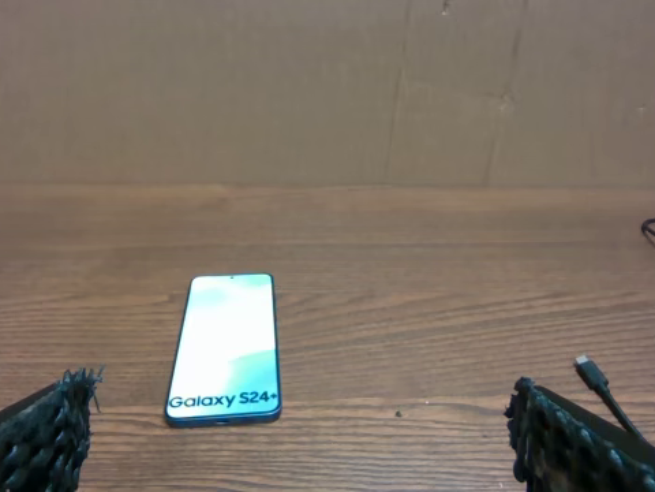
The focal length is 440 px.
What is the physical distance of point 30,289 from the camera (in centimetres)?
38.7

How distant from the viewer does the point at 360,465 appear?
26.3 cm

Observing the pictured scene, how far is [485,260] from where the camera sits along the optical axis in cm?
47.0

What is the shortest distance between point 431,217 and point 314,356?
0.914ft

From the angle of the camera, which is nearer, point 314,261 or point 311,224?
point 314,261

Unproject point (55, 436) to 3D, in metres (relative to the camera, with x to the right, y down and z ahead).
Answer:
(-0.052, 0.036, 0.081)

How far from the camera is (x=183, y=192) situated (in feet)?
1.90

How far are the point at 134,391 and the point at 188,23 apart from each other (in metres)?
0.42

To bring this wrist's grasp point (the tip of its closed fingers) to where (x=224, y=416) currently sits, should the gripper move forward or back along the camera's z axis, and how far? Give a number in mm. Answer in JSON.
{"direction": "forward", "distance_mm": 183}

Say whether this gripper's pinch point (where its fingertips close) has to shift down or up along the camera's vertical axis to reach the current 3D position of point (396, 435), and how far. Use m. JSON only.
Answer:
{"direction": "down", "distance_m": 0.086}

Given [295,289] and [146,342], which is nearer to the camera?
[146,342]

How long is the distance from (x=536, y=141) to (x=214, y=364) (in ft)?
1.77

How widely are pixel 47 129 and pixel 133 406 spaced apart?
1.436 ft

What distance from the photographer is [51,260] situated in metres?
0.43

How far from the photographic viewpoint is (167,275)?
1.371ft

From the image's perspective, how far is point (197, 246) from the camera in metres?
0.47

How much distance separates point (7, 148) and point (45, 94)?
9.6 cm

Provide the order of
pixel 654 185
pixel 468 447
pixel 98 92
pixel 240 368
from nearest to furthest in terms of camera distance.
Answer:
pixel 468 447, pixel 240 368, pixel 98 92, pixel 654 185

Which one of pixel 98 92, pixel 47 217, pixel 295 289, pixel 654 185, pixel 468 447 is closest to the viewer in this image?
pixel 468 447

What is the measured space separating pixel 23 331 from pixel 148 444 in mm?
163

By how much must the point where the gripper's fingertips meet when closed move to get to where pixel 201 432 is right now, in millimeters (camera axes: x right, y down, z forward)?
(-74, 83, 179)

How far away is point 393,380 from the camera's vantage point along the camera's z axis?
321mm

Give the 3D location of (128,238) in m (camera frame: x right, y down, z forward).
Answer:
(-0.216, -0.008, 0.472)

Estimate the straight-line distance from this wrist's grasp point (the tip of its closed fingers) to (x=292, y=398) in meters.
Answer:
0.22

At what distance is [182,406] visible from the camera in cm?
28.1

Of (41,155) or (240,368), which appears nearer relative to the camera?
(240,368)

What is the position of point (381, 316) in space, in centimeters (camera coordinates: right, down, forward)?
(4.6, 6.0, 38.3)
